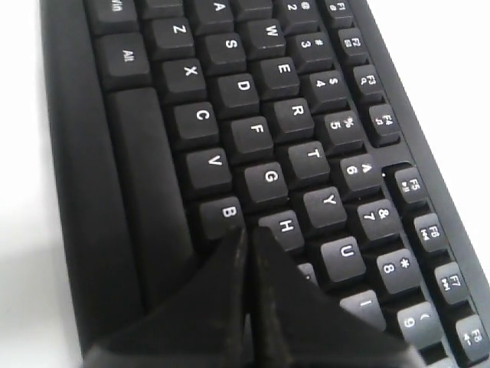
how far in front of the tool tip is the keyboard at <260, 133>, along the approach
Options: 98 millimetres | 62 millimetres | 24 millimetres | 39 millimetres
39 millimetres
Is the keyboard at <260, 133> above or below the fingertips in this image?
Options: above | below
above
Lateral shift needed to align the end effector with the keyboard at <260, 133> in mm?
Right by 5 millimetres
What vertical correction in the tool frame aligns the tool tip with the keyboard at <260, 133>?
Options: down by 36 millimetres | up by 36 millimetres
up by 36 millimetres
